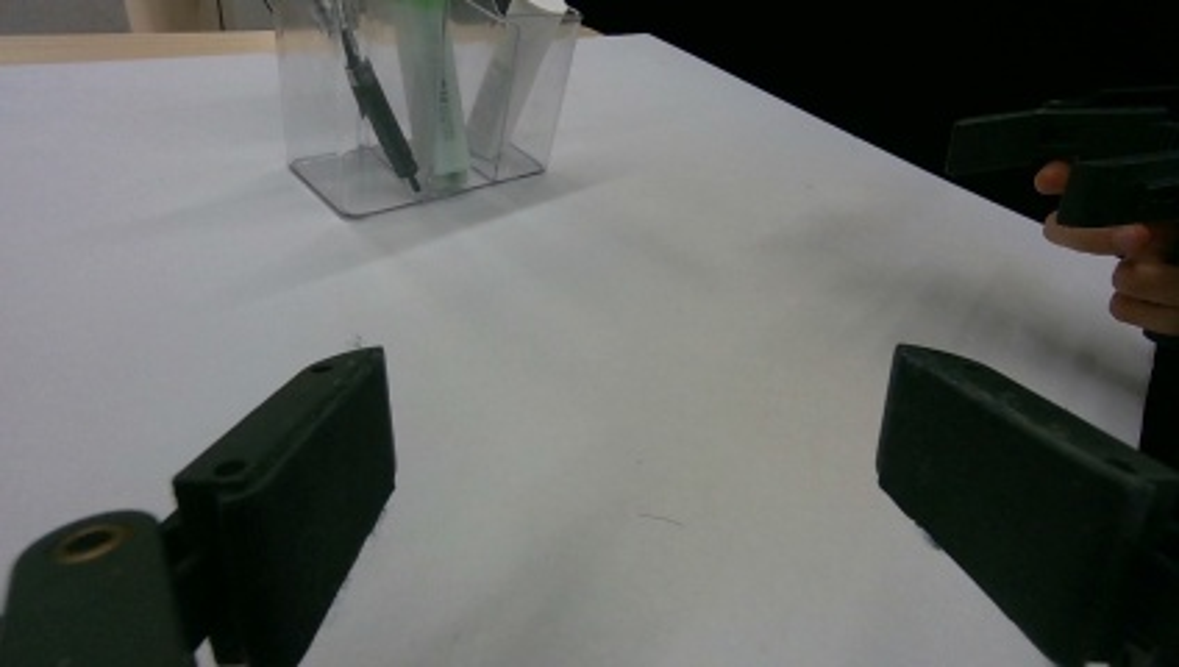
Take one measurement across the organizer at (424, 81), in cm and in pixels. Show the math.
Actual size ≈ 13.4 cm
Edges: (282, 108), (560, 108)
Apparent size = 560 - 282 = 278 px
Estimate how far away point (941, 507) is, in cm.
8.4
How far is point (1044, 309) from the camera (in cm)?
37.0
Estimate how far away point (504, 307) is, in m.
0.25
